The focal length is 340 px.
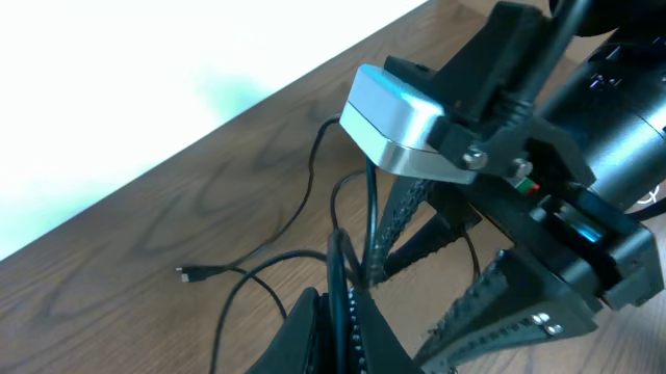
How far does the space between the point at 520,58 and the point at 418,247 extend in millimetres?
119

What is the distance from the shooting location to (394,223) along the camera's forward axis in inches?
6.99

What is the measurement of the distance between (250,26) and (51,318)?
1.433 feet

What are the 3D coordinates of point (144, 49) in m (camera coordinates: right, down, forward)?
(-0.217, -0.157, 0.380)

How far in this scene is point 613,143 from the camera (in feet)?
0.434

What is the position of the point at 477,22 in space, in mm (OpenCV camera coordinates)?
(340, -397, 805)

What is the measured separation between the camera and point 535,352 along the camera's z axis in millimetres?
408

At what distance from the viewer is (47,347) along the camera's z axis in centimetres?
36.2

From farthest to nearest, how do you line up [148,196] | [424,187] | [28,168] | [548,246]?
[148,196] > [28,168] > [424,187] > [548,246]

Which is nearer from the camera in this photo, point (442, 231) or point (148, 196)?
point (442, 231)

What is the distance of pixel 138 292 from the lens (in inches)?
15.84

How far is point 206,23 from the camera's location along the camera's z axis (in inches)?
16.48

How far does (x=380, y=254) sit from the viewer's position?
0.183m

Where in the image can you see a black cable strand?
(335, 249)

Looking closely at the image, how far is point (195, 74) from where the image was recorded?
45.4 centimetres

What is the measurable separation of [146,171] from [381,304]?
15.06 inches

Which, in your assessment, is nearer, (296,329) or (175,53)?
(296,329)

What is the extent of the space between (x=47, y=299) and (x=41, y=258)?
0.058 m
